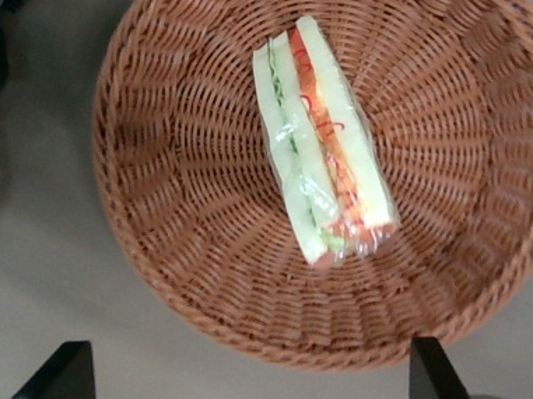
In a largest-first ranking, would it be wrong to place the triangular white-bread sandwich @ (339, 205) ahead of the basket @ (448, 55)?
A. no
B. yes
B. yes
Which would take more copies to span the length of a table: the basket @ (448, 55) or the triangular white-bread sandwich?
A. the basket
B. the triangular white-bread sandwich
B. the triangular white-bread sandwich
